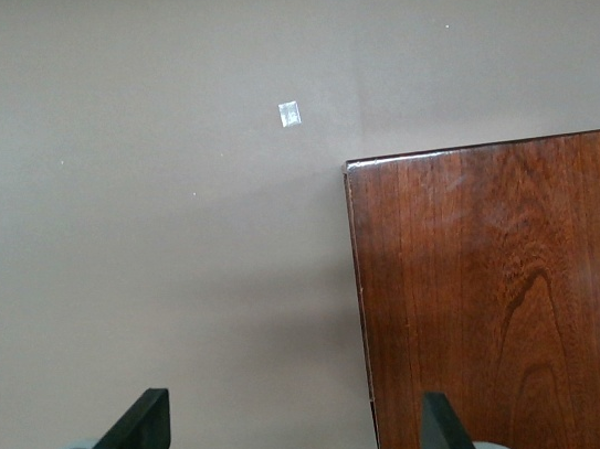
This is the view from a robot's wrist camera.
What's the range from the camera to the box located at (508, 302)?
approximately 36.5 cm

Let me know the depth of the spot at (535, 13).
approximately 52.9 cm

is the camera less than 30 cm away from the spot at (148, 294)
Return a boolean.
false

The spot at (554, 442) and the spot at (241, 118): which of them is farther from the lens?
the spot at (241, 118)

